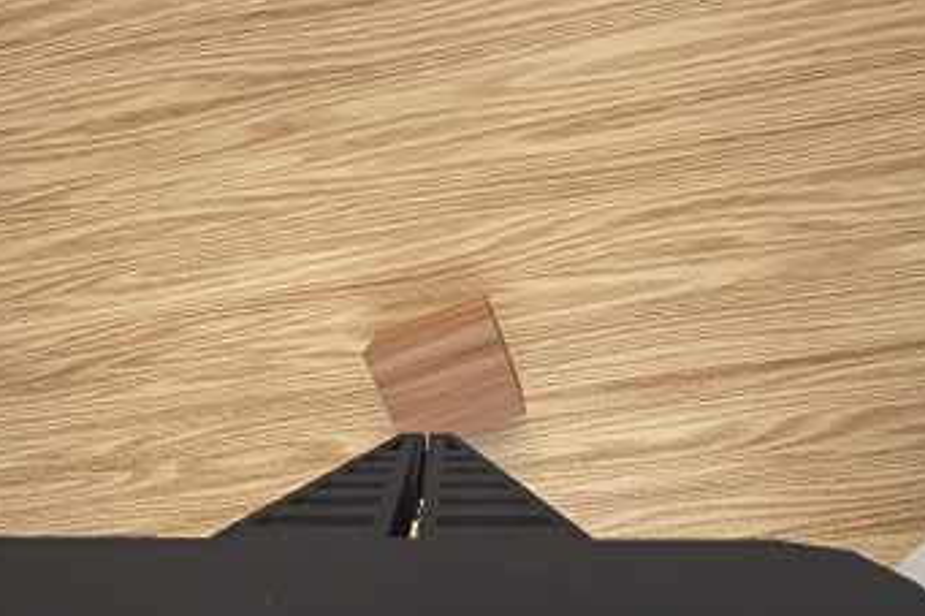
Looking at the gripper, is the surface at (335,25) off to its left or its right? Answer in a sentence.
Compared with the jaws, the surface at (335,25) is off to the left.

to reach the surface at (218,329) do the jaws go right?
no

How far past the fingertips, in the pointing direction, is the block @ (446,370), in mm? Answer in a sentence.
The forward offset of the block @ (446,370) from the gripper's fingertips along the gripper's pointing direction is 78 mm.

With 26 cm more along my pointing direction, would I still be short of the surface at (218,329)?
no

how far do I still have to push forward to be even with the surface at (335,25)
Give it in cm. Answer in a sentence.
Moving straight along its axis, the tool tip reaches the level of the surface at (335,25) after 10.7 cm.

